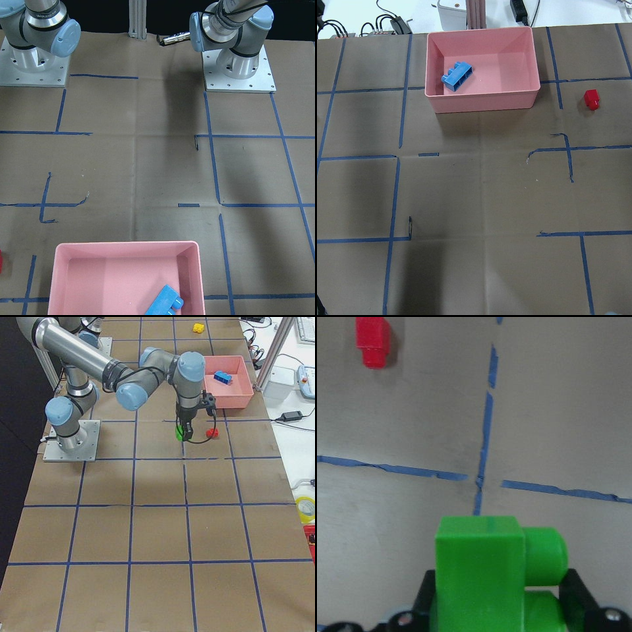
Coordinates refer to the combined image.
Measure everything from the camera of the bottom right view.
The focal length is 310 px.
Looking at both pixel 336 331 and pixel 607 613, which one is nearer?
pixel 607 613

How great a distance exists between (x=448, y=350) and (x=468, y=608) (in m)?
0.336

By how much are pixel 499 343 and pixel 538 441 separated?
0.132 meters

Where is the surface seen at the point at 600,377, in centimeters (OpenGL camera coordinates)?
(16.0, 12.2, -38.6)

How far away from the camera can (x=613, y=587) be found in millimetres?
419

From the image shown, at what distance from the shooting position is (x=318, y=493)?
0.417 meters

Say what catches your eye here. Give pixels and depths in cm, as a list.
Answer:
- green block (489, 580): 12.8 cm

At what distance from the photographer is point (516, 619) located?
0.429 ft

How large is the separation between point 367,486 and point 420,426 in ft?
0.352

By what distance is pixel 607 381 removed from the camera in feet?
1.268

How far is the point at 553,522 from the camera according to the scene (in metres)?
0.411

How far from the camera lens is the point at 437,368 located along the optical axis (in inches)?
15.39

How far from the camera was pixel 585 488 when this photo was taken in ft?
1.325

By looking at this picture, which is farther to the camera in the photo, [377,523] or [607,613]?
[377,523]

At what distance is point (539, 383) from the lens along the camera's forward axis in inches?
15.32

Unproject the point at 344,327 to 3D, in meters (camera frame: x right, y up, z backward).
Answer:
(-0.164, 0.187, -0.388)

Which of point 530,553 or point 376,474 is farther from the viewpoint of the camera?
point 376,474

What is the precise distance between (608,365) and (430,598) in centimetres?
37.0
